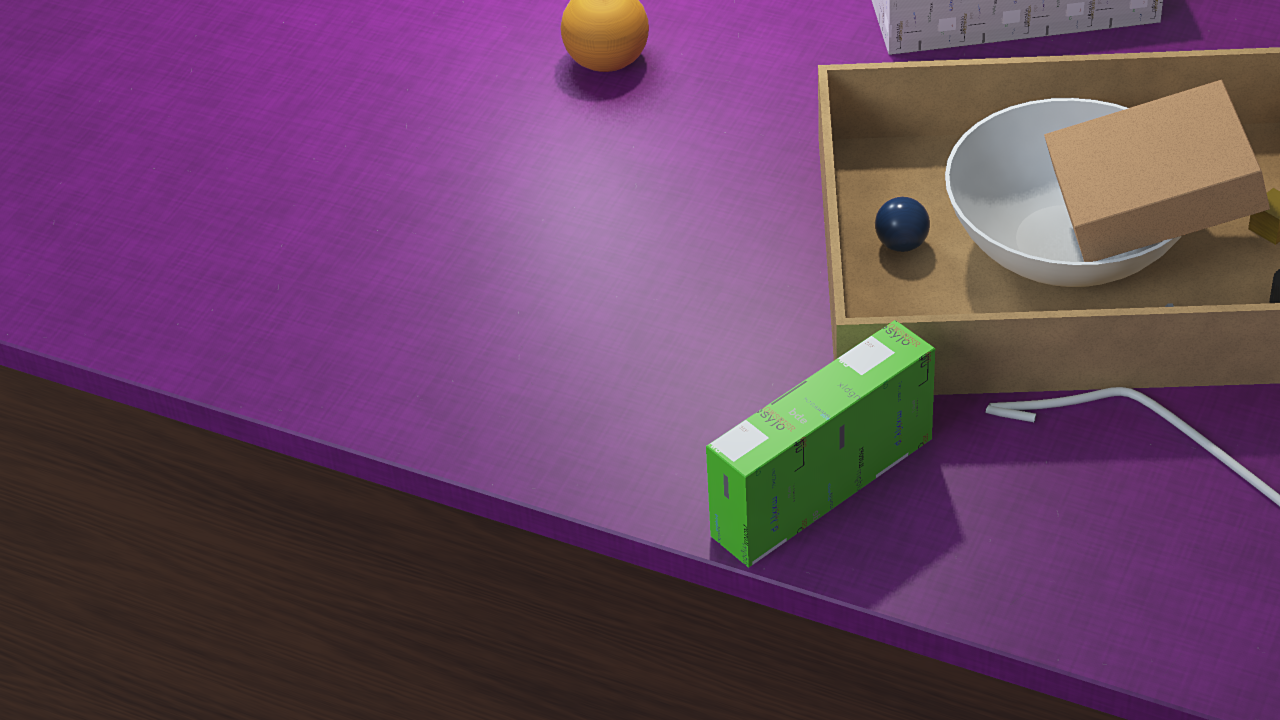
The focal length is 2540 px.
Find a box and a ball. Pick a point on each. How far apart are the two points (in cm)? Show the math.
Box: at (1156, 171), depth ≈ 187.4 cm
Ball: at (902, 224), depth ≈ 194.6 cm
Offset across the image ≈ 18.4 cm
Depth offset = 194.6 − 187.4 = 7.2 cm
Distance = √(offset across the image² + depth offset²) = √(18.4² + 7.2²) = 19.8 cm
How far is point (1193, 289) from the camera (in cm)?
192.9
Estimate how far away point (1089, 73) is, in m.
2.028
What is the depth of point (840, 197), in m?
2.026
